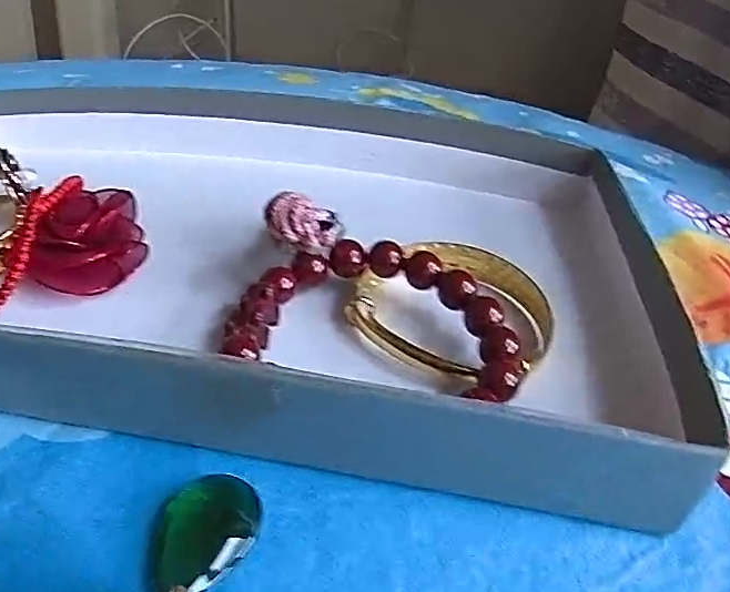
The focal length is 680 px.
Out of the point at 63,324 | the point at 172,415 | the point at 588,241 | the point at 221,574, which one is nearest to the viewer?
the point at 221,574

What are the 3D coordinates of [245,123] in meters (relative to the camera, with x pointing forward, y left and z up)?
(0.289, 0.047, 0.076)

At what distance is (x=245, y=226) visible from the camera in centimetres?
24.7

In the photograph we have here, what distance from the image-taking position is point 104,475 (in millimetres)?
151

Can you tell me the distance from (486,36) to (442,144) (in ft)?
2.17

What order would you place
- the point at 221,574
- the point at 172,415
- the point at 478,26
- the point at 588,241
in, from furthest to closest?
the point at 478,26
the point at 588,241
the point at 172,415
the point at 221,574

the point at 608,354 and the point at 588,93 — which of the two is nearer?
the point at 608,354

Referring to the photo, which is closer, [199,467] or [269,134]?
[199,467]

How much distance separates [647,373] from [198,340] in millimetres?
135

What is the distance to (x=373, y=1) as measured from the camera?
860 millimetres

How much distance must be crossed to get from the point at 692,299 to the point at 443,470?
6.58 inches

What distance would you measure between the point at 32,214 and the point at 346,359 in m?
0.10

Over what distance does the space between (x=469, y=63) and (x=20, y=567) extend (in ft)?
2.89

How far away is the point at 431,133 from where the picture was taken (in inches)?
11.33

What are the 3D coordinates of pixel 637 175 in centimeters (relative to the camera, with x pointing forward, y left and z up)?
(35.8, -15.3, 7.3)

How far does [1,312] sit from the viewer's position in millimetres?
192

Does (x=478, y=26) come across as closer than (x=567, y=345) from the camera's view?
No

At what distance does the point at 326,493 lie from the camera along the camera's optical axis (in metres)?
0.16

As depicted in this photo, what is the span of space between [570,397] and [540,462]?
5.2cm

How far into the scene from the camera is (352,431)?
5.90 inches

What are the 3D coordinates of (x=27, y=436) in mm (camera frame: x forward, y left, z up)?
(157, 86, -34)

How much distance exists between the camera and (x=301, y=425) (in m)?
0.15

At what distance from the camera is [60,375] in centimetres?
14.8
